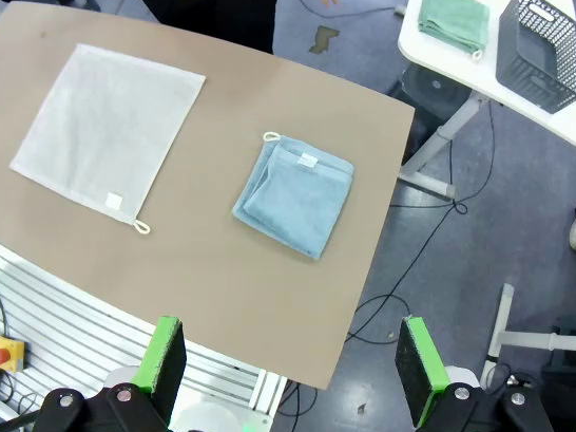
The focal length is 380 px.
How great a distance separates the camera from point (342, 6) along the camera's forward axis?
191.0 cm

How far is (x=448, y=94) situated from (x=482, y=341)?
1.099 metres

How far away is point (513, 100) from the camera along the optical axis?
0.815 m

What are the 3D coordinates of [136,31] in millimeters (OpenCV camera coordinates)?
(-359, -436, 784)

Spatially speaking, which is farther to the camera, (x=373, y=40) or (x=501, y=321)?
(x=373, y=40)

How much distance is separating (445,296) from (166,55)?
1449 millimetres

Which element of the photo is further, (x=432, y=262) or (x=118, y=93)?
(x=432, y=262)

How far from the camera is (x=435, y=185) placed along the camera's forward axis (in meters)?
1.661

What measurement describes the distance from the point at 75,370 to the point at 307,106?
784mm

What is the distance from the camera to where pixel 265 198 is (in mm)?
661

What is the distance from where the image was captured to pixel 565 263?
1.645 metres

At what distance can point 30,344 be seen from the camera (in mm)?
738

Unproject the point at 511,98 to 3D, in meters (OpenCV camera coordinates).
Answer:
(0.559, -0.295, 0.816)

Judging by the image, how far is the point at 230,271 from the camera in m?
0.675

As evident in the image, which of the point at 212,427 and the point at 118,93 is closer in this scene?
the point at 212,427

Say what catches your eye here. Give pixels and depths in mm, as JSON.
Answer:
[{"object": "basket", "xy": [540, 33], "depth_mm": 872}, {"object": "cream towel", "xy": [108, 138], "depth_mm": 719}]

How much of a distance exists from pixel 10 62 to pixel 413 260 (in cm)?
164.8

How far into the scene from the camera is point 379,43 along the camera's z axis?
186.3cm
